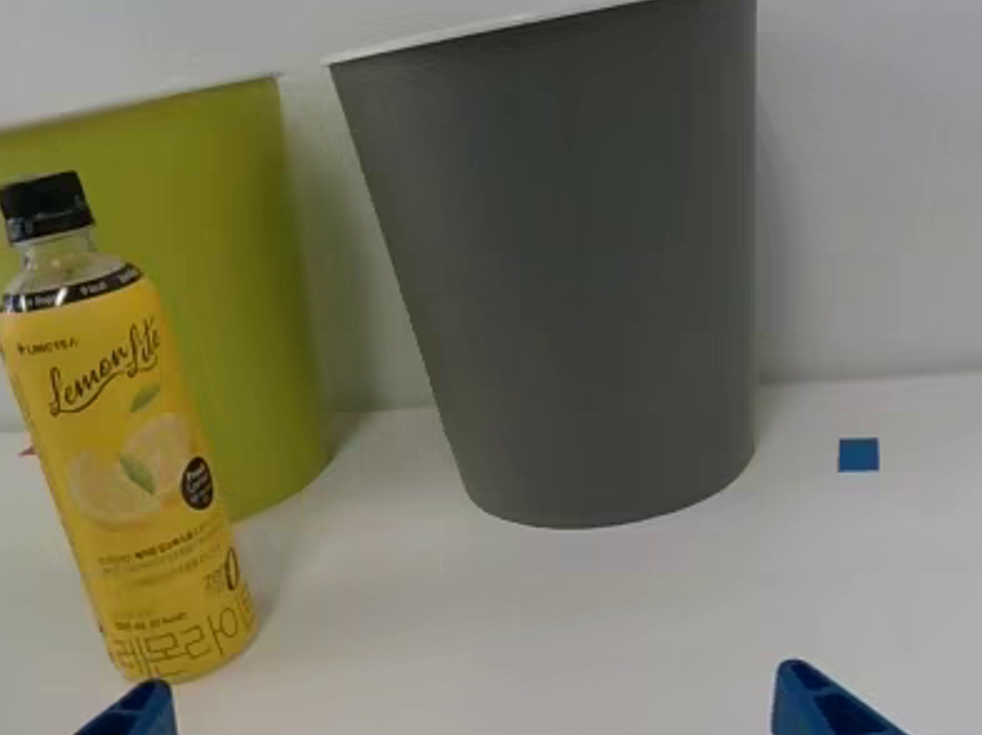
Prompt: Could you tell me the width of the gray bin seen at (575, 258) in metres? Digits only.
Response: 0.169

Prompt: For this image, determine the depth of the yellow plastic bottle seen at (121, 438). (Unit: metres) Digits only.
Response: 0.367

